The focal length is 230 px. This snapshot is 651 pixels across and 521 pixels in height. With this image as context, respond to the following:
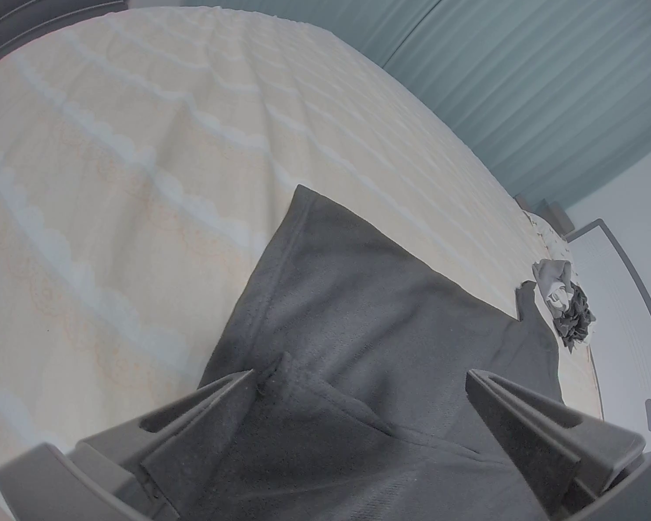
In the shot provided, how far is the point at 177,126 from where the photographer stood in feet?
0.500

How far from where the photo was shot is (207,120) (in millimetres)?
172

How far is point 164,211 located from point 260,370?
0.106m

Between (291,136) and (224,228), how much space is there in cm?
13.4

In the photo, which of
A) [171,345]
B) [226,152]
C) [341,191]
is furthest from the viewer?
[341,191]

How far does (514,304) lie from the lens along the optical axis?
320 mm

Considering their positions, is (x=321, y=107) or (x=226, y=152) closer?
(x=226, y=152)

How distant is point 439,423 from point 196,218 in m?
0.216

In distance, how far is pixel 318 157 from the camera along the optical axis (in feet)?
0.733

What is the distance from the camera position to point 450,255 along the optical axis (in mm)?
268

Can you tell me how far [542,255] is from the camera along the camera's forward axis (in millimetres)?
770

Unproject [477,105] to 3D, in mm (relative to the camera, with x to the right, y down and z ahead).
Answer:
(893, -965, 1038)

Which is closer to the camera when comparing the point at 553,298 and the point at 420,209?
the point at 420,209

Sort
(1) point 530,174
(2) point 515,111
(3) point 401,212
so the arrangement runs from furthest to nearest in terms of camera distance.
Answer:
(1) point 530,174, (2) point 515,111, (3) point 401,212

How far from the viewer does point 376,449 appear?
0.104 m

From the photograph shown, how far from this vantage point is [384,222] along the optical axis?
228 mm

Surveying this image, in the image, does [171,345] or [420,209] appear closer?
[171,345]

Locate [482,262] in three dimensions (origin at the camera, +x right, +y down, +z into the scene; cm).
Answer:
(25.4, 0.2, 31.9)

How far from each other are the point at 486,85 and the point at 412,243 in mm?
1491

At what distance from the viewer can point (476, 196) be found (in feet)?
1.671

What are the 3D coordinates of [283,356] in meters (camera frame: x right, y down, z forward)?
(-0.022, 0.049, 0.113)

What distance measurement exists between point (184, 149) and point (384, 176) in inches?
8.82

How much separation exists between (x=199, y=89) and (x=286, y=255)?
0.203 meters
